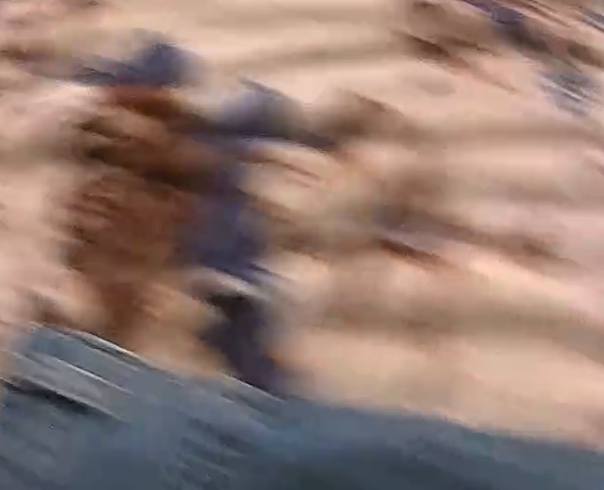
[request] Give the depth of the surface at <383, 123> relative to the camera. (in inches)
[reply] Approx. 12.8 in.
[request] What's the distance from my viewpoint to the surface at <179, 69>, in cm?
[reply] Approx. 33.7 cm.
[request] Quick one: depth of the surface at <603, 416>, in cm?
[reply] Approx. 24.6 cm.
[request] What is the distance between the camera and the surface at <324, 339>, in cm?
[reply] Approx. 27.1 cm.
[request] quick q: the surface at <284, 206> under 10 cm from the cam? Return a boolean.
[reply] False
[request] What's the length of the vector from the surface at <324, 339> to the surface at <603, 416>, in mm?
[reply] Approx. 144 mm.
